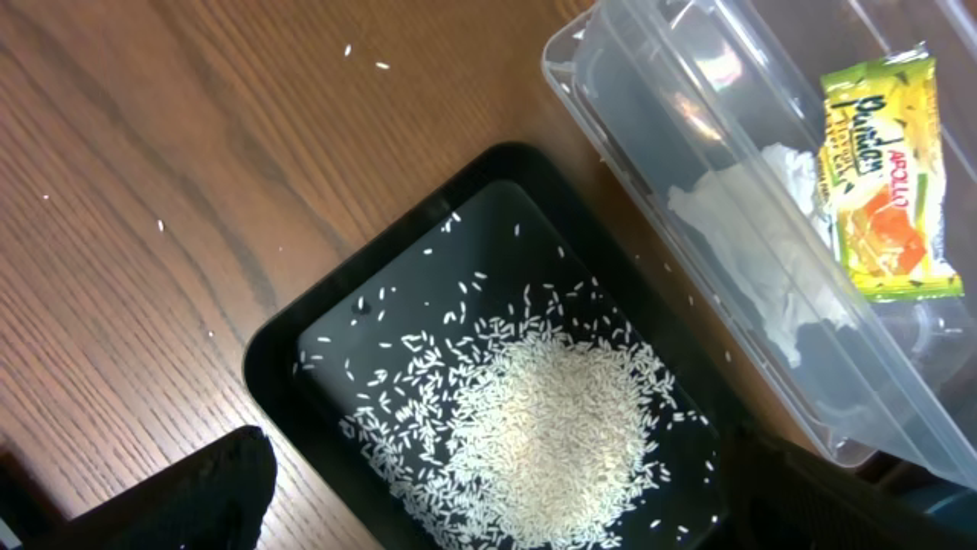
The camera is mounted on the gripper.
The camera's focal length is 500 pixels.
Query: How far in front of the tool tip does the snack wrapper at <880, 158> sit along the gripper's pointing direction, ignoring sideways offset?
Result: 19.2 cm
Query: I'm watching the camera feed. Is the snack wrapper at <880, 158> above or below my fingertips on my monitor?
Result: above
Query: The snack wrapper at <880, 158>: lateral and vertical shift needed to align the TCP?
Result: 20.7 cm right and 1.3 cm up
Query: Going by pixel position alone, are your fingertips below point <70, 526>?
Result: no
